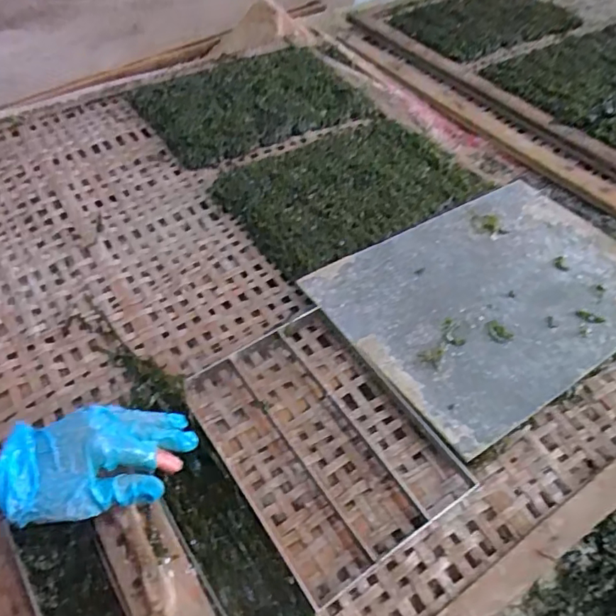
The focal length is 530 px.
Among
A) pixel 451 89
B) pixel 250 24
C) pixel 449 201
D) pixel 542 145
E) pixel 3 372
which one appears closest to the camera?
pixel 3 372

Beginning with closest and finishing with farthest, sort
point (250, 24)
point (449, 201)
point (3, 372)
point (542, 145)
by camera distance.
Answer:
point (3, 372), point (449, 201), point (542, 145), point (250, 24)

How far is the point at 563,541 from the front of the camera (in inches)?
18.76

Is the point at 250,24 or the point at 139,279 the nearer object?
the point at 139,279

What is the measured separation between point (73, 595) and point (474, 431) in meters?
0.376

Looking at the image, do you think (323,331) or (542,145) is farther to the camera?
(542,145)

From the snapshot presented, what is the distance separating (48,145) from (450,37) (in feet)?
2.601

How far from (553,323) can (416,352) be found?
17.5 cm

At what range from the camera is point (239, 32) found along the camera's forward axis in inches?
45.10

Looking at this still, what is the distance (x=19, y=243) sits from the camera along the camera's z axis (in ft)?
2.355

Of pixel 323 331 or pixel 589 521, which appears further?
pixel 323 331

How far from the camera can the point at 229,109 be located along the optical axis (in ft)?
2.915

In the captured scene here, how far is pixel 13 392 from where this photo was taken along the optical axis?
1.894 ft

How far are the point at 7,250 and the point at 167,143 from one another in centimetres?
28.2

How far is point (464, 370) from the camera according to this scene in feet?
1.831

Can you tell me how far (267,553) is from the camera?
0.450m

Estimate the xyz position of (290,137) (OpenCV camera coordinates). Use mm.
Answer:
(-28, -279, 869)

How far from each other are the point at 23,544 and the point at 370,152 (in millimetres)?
679

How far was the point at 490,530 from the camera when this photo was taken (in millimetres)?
487

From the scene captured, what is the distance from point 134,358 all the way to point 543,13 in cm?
114.5

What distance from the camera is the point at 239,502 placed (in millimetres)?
468

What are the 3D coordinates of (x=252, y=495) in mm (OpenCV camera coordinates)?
(-52, 175, 494)

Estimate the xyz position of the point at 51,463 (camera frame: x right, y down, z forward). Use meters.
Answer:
(-0.191, 0.116, 0.396)
